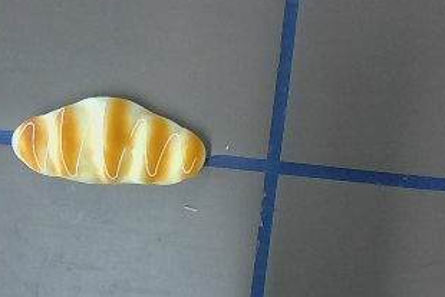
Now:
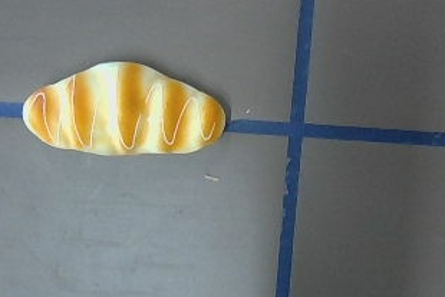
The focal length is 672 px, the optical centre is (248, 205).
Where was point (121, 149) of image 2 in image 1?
[105, 179]
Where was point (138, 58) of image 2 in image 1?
[125, 93]
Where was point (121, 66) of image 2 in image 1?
[108, 101]
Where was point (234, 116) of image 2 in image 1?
[214, 152]
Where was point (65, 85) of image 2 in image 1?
[54, 116]
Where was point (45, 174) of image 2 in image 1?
[30, 199]
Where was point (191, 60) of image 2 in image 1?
[175, 97]
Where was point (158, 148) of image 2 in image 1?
[141, 179]
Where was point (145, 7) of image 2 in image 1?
[134, 46]
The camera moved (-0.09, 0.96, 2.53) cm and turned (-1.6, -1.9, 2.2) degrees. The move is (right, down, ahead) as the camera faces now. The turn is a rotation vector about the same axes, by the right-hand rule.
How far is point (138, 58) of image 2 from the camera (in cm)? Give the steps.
Match in image 1: (125, 93)
Lens distortion: small
With the camera's turn undone = (125, 93) rotated by (1.6, 1.9, -2.2) degrees = (143, 79)
Parallax in y = 79 - 58 = 21 px
Pixels from centre = 79 - 205 = -126 px
Depth = (focal length × move down - pixels from centre × move ahead) / parallax = (672 × 0.96 - (-126) × 2.53) / 21 = (645.12 - (-318.78)) / 21 = 963.9 / 21 = 45.9 cm
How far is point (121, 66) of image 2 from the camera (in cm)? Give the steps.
Match in image 1: (108, 101)
Lens distortion: small
With the camera's turn undone = (108, 101) rotated by (1.6, 1.9, -2.2) degrees = (126, 87)
Parallax in y = 87 - 66 = 21 px
Pixels from centre = 87 - 205 = -118 px
Depth = (focal length × move down - pixels from centre × move ahead) / parallax = (672 × 0.96 - (-118) × 2.53) / 21 = (645.12 - (-298.54)) / 21 = 943.66 / 21 = 44.9 cm
